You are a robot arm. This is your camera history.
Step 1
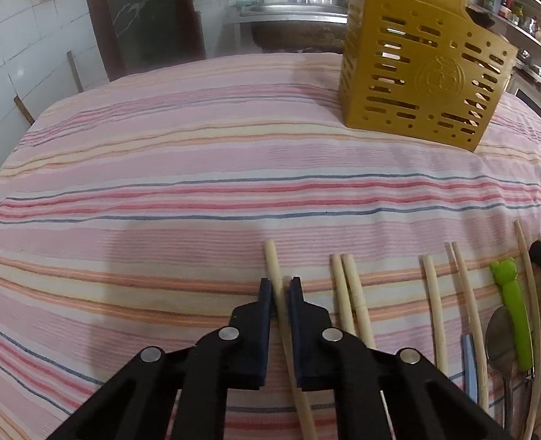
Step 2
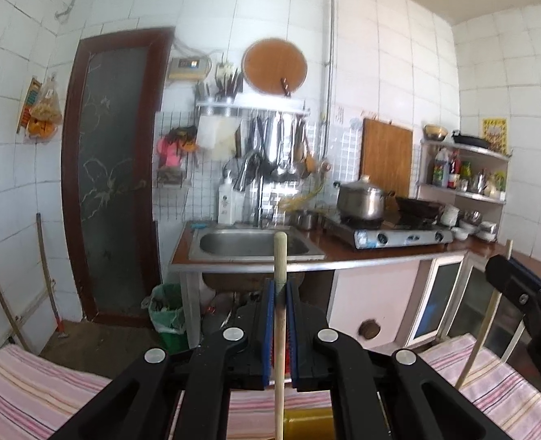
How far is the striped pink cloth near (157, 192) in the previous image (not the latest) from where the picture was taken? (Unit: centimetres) ~16.3 centimetres
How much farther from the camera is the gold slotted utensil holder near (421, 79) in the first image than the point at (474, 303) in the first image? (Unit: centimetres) ~4.9 centimetres
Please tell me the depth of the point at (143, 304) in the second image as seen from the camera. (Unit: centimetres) ~114.0 centimetres
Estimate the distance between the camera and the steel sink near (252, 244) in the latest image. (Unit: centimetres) ~108.0 centimetres
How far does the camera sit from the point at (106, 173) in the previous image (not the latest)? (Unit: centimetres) ~17.9 centimetres
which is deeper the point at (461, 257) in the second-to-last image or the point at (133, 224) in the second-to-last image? the point at (133, 224) in the second-to-last image
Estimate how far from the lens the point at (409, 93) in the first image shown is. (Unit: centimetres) ~16.9 centimetres
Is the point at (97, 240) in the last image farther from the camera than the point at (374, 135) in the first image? yes
